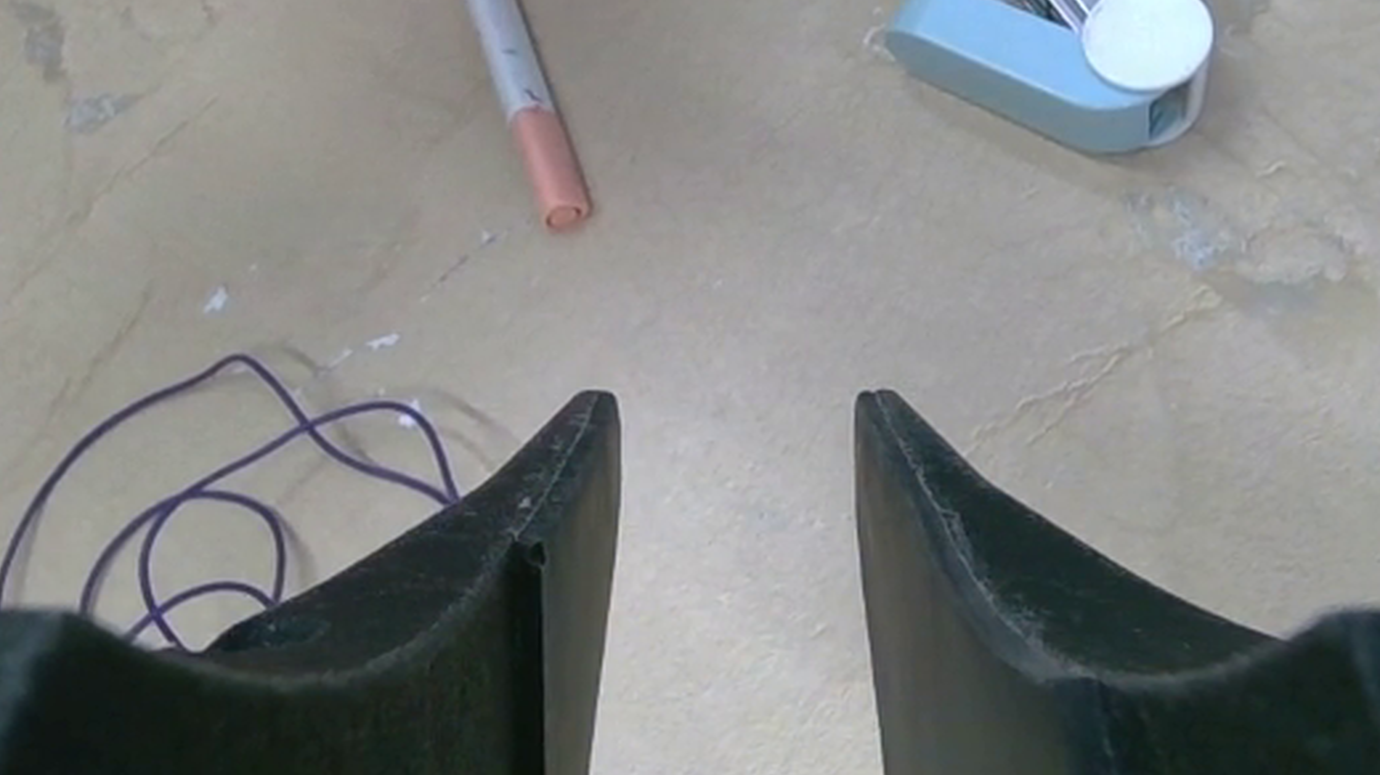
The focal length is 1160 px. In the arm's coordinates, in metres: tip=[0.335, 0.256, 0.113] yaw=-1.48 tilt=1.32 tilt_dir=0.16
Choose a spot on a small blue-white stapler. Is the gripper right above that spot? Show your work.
Small blue-white stapler: pixel (1073, 51)
Where the gripper would land: (869, 560)
Gap right in the image ≈ 0.052 m
Gap up in the image ≈ 0.099 m
Image right, in the arm's axes = (cos(yaw), sin(yaw)) = (cos(-1.48), sin(-1.48)) = (0.091, -0.996)
Image up, in the arm's axes = (-sin(yaw), cos(yaw)) = (0.996, 0.091)
Move = gap right * image right + gap up * image up = 0.052 * (0.091, -0.996) + 0.099 * (0.996, 0.091) = (0.103, -0.043) m
Goal = tip + move = (0.335, 0.256) + (0.103, -0.043) = (0.438, 0.213) m
Length of the move = sqrt(0.103^2 + (-0.043)^2) = 0.112 m
Lined up (within 0.02 m)? 0.112 >= 0.02, so no
